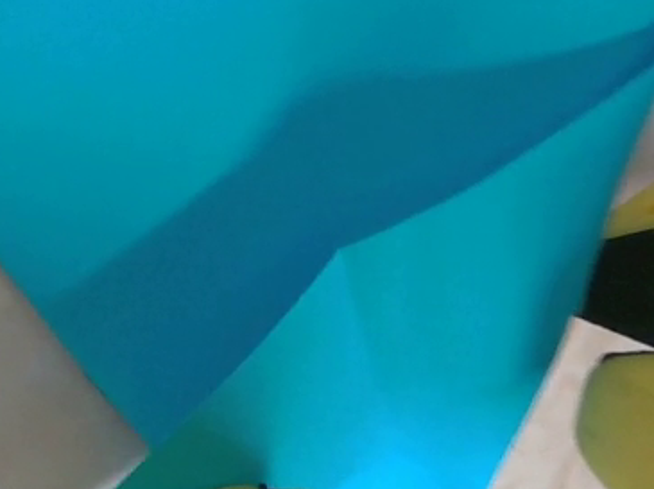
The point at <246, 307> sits 10.0cm from the camera.
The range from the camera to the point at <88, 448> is 9.7cm.
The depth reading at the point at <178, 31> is 9.3cm.
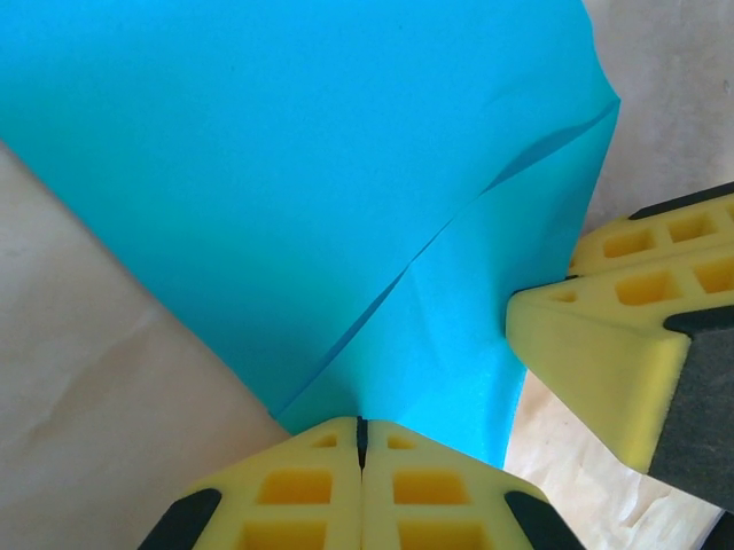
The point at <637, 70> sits 12.2cm from the camera.
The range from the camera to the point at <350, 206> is 8.6cm.
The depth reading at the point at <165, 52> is 6.5cm.
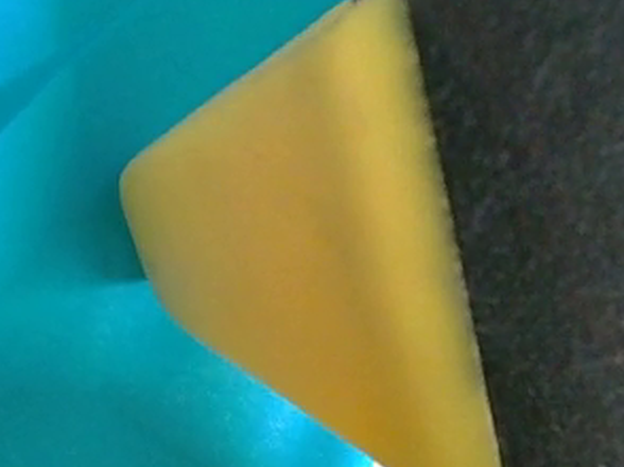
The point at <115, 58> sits 7.9cm from the camera.
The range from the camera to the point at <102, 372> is 8.1cm.
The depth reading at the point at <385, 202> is 4.9cm.
